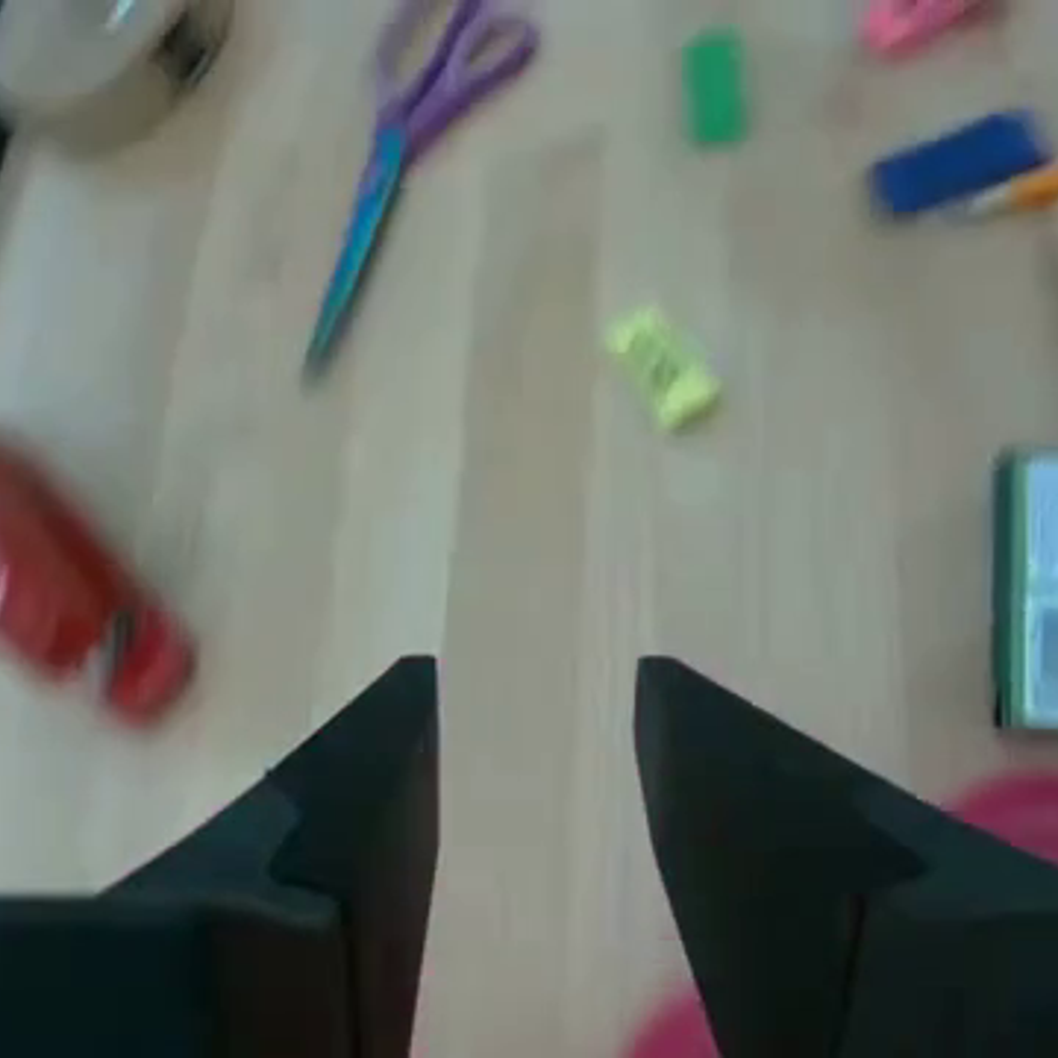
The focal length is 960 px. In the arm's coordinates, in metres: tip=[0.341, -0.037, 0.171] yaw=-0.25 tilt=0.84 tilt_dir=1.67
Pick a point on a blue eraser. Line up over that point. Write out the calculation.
Blue eraser: pixel (980, 157)
Spot straight below the gripper: (728, 856)
Error right in the image ~ 0.103 m
Error up in the image ~ 0.203 m
Image right, in the arm's axes = (cos(yaw), sin(yaw)) = (cos(-0.25), sin(-0.25)) = (0.969, -0.247)
Image up, in the arm's axes = (-sin(yaw), cos(yaw)) = (0.247, 0.969)
Move = error right * image right + error up * image up = 0.103 * (0.969, -0.247) + 0.203 * (0.247, 0.969) = (0.150, 0.171) m
New position = tip + move = (0.341, -0.037) + (0.150, 0.171) = (0.491, 0.134) m
Distance to move = sqrt(0.150**2 + 0.171**2) = 0.227 m
Already lined up (within 0.02 m)? 0.227 >= 0.02, so no
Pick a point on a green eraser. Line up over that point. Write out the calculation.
Green eraser: pixel (712, 60)
Spot straight below the gripper: (728, 856)
Error right in the image ~ 0.029 m
Error up in the image ~ 0.280 m
Image right, in the arm's axes = (cos(yaw), sin(yaw)) = (cos(-0.25), sin(-0.25)) = (0.969, -0.247)
Image up, in the arm's axes = (-sin(yaw), cos(yaw)) = (0.247, 0.969)
Move = error right * image right + error up * image up = 0.029 * (0.969, -0.247) + 0.280 * (0.247, 0.969) = (0.097, 0.264) m
New position = tip + move = (0.341, -0.037) + (0.097, 0.264) = (0.438, 0.227) m
Distance to move = sqrt(0.097**2 + 0.264**2) = 0.281 m
Already lined up (within 0.02 m)? 0.281 >= 0.02, so no
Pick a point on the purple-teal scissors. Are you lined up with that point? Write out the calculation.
Purple-teal scissors: pixel (468, 77)
Spot straight below the gripper: (728, 856)
Error right in the image ~ -0.066 m
Error up in the image ~ 0.308 m
Image right, in the arm's axes = (cos(yaw), sin(yaw)) = (cos(-0.25), sin(-0.25)) = (0.969, -0.247)
Image up, in the arm's axes = (-sin(yaw), cos(yaw)) = (0.247, 0.969)
Move = error right * image right + error up * image up = -0.066 * (0.969, -0.247) + 0.308 * (0.247, 0.969) = (0.012, 0.315) m
New position = tip + move = (0.341, -0.037) + (0.012, 0.315) = (0.353, 0.278) m
Distance to move = sqrt(0.012**2 + 0.315**2) = 0.315 m
Lined up (within 0.02 m)? 0.315 >= 0.02, so no
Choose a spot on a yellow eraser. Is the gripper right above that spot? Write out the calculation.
Yellow eraser: pixel (653, 348)
Spot straight below the gripper: (728, 856)
Error right in the image ~ -0.005 m
Error up in the image ~ 0.161 m
Image right, in the arm's axes = (cos(yaw), sin(yaw)) = (cos(-0.25), sin(-0.25)) = (0.969, -0.247)
Image up, in the arm's axes = (-sin(yaw), cos(yaw)) = (0.247, 0.969)
Move = error right * image right + error up * image up = -0.005 * (0.969, -0.247) + 0.161 * (0.247, 0.969) = (0.035, 0.157) m
New position = tip + move = (0.341, -0.037) + (0.035, 0.157) = (0.376, 0.120) m
Distance to move = sqrt(0.035**2 + 0.157**2) = 0.161 m
Lined up (within 0.02 m)? 0.161 >= 0.02, so no
